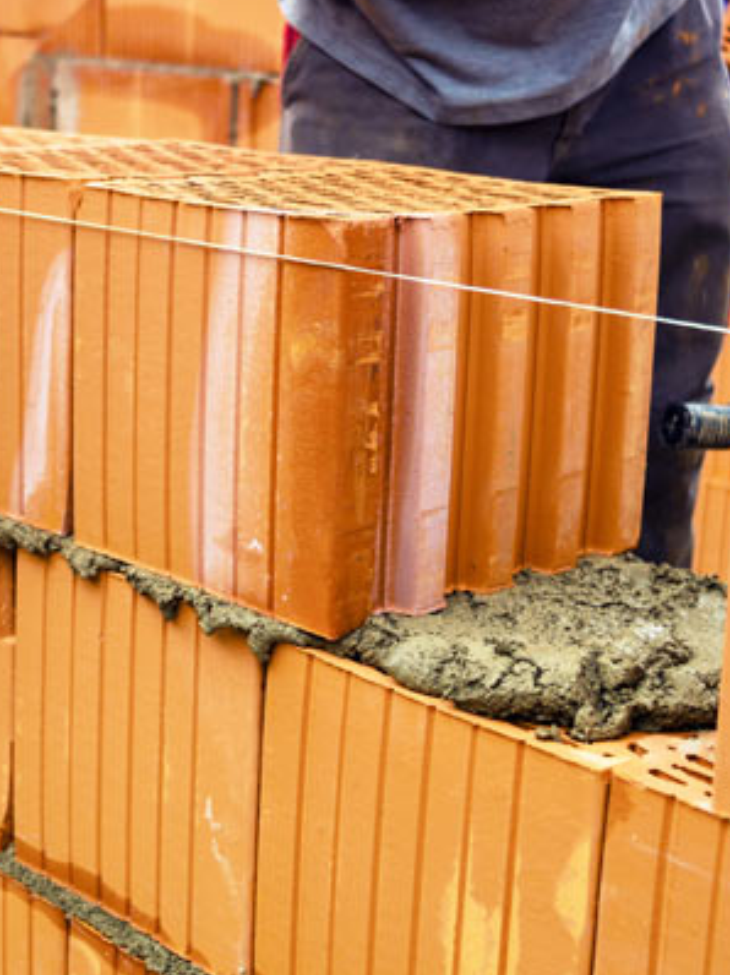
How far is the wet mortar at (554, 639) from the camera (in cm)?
139.6
